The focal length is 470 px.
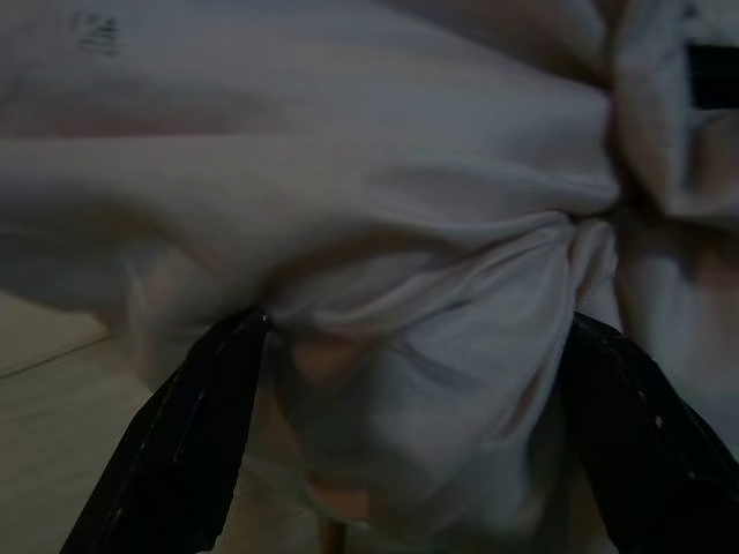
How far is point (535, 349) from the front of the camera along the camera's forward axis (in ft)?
0.31

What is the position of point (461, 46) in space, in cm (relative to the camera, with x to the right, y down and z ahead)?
(1.9, -5.1, 10.3)

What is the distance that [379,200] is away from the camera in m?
0.08

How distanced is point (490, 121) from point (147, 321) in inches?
3.50

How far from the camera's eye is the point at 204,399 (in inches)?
3.05

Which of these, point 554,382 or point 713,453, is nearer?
point 713,453

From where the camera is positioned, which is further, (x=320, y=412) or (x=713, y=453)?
(x=320, y=412)

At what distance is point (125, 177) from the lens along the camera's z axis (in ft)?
0.30

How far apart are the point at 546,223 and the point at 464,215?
0.02 metres

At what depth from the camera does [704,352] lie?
0.11 metres

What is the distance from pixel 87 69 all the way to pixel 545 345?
107 millimetres

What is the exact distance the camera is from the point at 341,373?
0.10 m

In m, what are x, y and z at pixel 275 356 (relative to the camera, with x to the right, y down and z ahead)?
(-0.023, 0.018, 0.106)

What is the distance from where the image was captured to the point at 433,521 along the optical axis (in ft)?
0.32

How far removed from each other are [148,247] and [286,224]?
0.04m

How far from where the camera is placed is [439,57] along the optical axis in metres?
0.10

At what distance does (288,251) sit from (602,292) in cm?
7.2

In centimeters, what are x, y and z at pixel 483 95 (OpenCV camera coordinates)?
(2.3, -3.8, 9.9)

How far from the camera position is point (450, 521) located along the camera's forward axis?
0.314 ft

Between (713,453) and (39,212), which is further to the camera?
(39,212)

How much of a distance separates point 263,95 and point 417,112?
31mm
